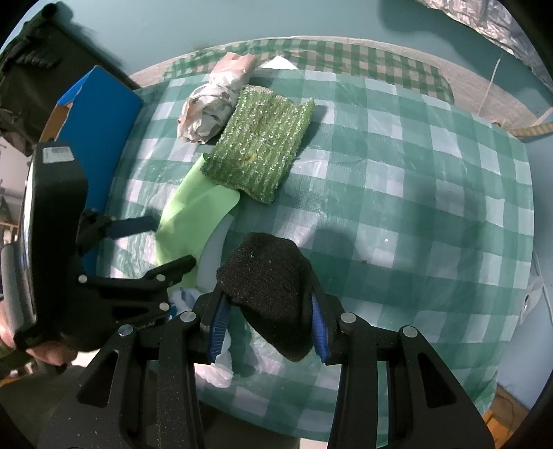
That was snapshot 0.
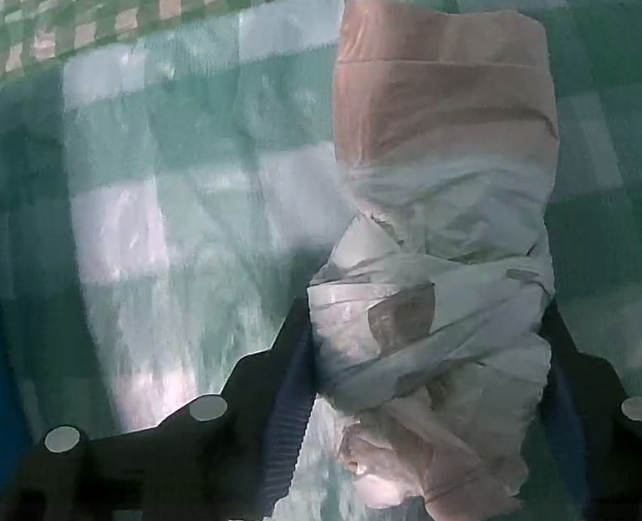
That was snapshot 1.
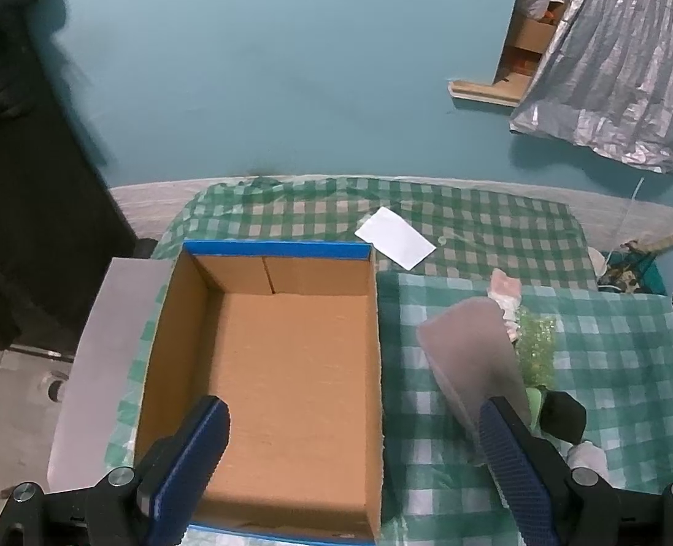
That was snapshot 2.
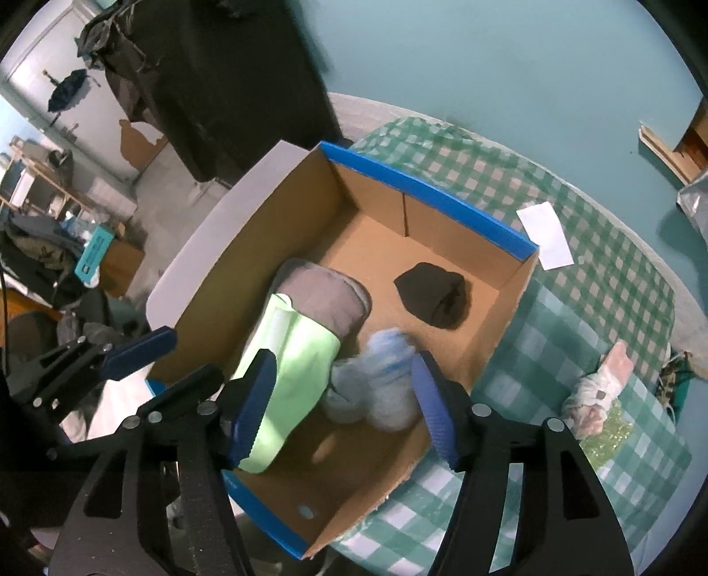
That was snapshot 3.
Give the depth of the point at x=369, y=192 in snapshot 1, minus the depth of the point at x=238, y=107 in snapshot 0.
-8.0 cm.
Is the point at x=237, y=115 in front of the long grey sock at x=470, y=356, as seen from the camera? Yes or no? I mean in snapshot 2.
No.
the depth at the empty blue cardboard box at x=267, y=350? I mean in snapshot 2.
46.3 cm.
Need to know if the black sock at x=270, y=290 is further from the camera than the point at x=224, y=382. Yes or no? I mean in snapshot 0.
No.
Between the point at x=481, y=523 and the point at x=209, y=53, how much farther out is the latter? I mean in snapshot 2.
38.3 cm.
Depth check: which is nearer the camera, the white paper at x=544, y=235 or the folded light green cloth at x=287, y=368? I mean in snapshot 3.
The folded light green cloth.
